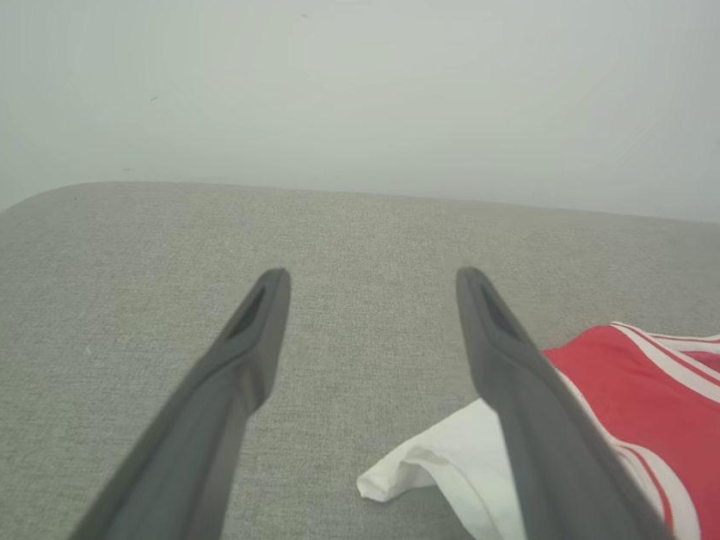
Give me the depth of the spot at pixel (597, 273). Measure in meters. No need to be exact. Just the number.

0.35

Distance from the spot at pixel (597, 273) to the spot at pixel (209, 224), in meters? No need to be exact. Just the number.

0.35

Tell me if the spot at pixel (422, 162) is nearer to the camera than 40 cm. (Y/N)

N

